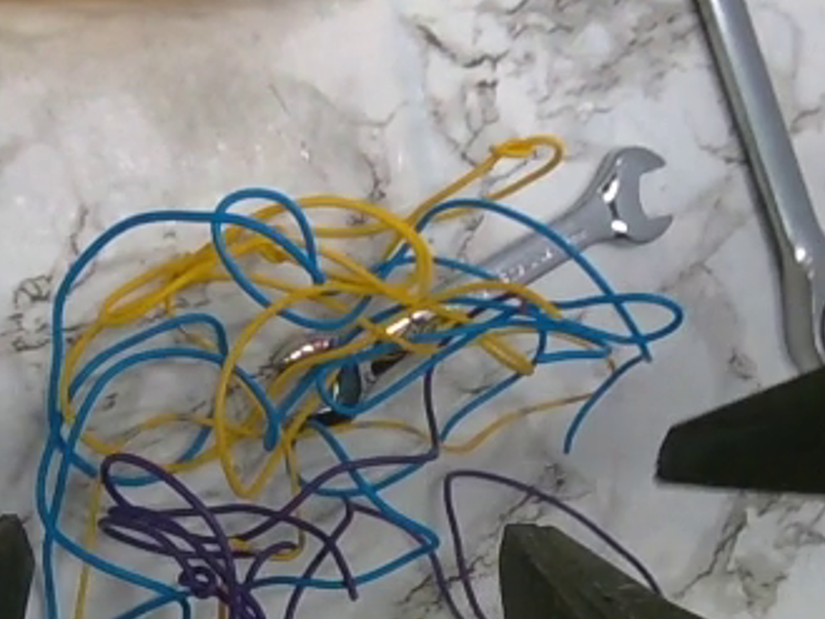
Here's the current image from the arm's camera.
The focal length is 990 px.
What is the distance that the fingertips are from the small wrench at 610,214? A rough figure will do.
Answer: It's 19 cm.
